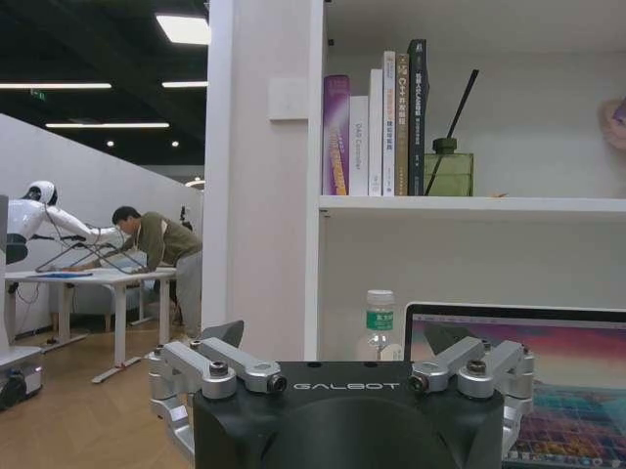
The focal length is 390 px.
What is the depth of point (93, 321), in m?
4.49
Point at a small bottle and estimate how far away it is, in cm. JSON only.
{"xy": [379, 344], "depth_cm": 56.5}
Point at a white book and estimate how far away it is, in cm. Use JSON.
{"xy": [359, 144], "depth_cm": 62.0}
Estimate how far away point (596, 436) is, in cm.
42.0
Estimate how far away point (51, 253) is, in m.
3.75
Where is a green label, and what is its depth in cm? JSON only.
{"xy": [379, 319], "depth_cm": 57.3}
